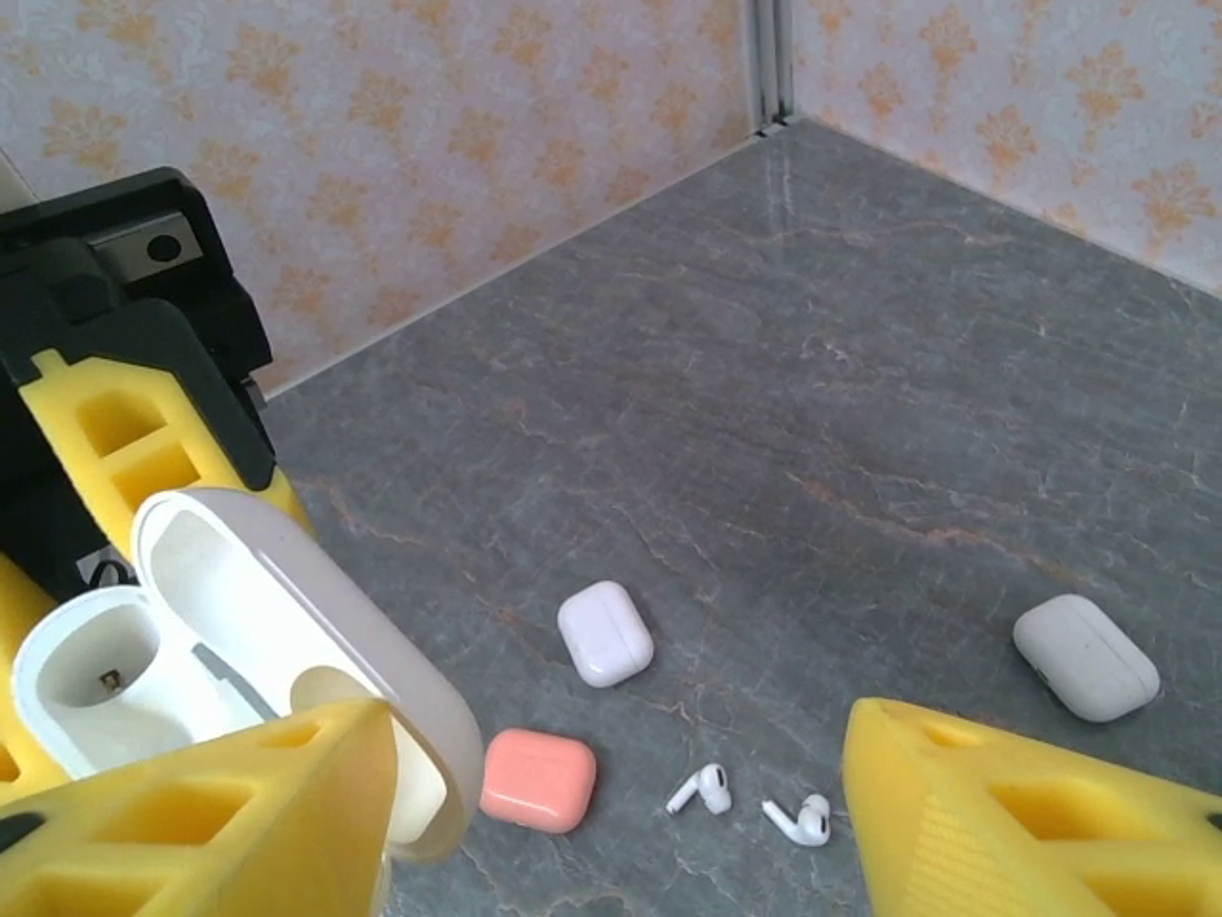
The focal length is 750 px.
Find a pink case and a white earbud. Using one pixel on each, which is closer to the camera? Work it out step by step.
Pink case: at (537, 772), depth ≈ 37.5 cm
White earbud: at (812, 830), depth ≈ 33.7 cm
Depths: 33.7 < 37.5
Answer: white earbud
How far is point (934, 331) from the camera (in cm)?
54.1
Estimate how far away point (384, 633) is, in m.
0.10
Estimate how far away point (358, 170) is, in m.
0.67
